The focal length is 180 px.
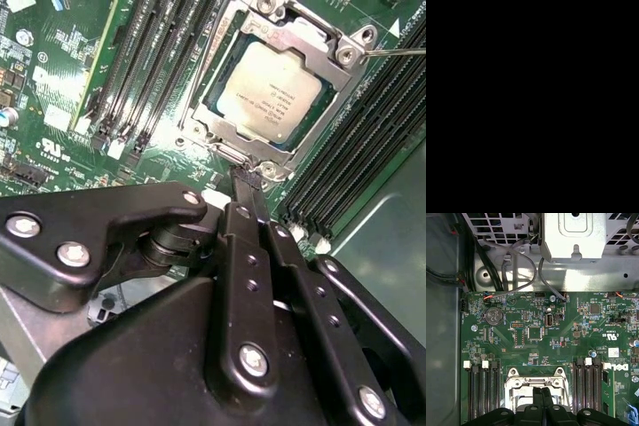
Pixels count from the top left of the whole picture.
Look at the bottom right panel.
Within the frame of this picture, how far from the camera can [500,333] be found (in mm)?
211

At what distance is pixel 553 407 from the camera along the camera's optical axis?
107 mm

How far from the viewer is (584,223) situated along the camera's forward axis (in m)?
0.14

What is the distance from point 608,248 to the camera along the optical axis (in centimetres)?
23.3

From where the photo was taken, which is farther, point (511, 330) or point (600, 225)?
point (511, 330)

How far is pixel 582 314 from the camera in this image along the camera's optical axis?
215 mm

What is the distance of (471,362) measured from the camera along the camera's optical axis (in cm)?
20.9

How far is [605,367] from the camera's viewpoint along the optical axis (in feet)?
0.63

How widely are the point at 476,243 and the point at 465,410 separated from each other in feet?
0.68

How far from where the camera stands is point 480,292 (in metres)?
0.21

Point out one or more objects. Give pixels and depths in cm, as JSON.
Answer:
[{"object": "flat circuit board", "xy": [575, 320], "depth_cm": 21.5}]

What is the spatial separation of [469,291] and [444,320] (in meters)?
0.05

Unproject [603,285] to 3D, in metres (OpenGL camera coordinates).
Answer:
(0.094, 0.045, -0.232)

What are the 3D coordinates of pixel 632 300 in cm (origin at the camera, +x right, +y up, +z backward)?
(12.5, 2.4, -21.8)

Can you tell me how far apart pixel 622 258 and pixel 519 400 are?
22.3 cm

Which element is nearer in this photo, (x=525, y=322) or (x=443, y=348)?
(x=443, y=348)

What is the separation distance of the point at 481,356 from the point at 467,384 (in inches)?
1.43

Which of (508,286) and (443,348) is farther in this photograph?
(508,286)
